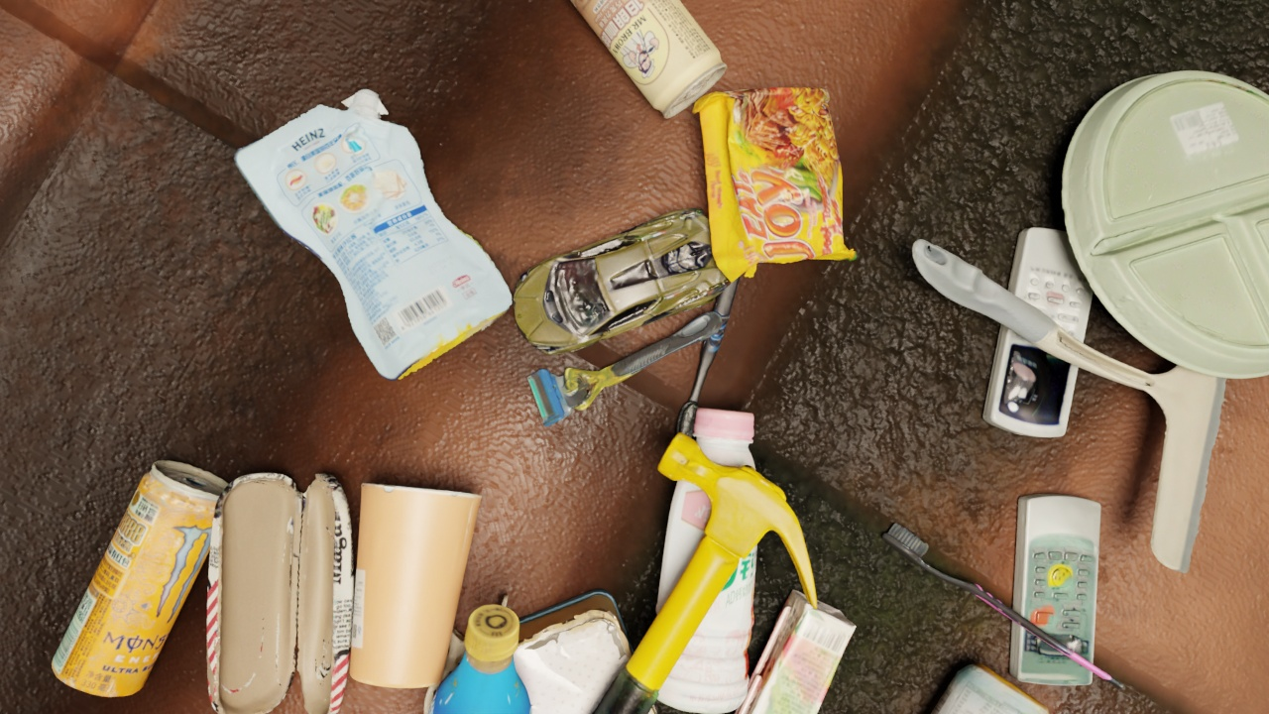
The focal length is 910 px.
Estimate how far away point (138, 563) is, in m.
0.57
